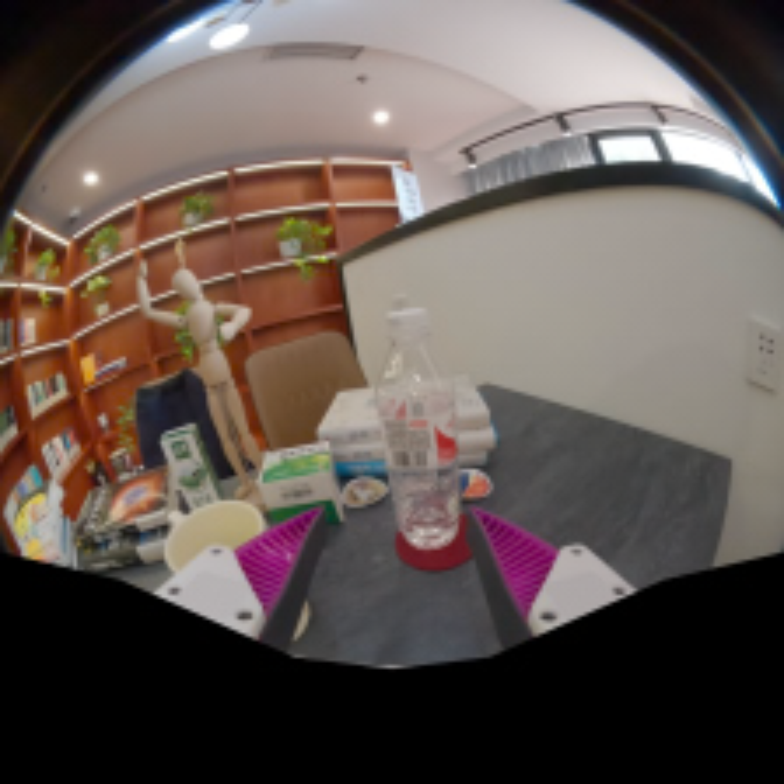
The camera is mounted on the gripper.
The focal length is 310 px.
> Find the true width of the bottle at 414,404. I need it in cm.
Approx. 5.2 centimeters
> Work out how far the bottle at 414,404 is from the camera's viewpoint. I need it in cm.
Approx. 21.5 centimeters
